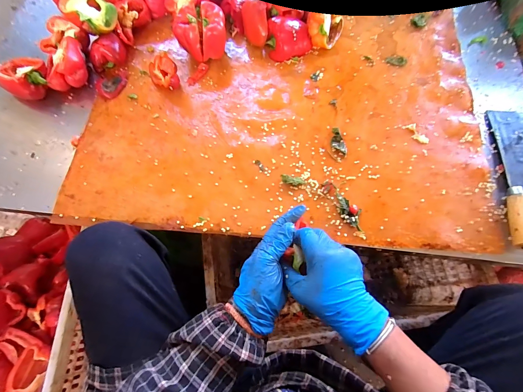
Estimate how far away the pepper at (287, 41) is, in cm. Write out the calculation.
Edges: (282, 16), (282, 62)
True size ≈ 9.9 cm
Size in the image = 62 - 16 = 46 px
Focal length ≈ 270 px
Depth = focal length × true size / size in the image = 270 × 9.9 / 46 = 58.1 cm
